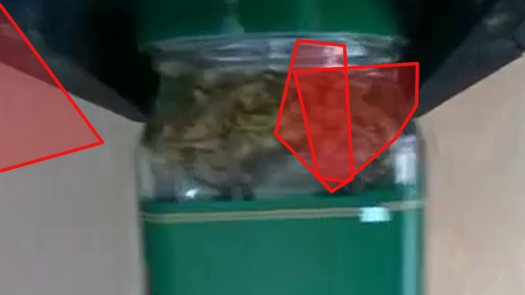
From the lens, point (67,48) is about 79mm away.
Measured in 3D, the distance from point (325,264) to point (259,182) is 16mm.
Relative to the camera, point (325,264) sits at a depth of 81mm.
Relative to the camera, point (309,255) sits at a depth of 81mm.
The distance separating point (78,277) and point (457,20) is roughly 92mm.
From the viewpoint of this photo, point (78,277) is 118mm away.
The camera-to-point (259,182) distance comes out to 82mm.
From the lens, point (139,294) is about 118mm away.
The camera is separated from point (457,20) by 70mm.
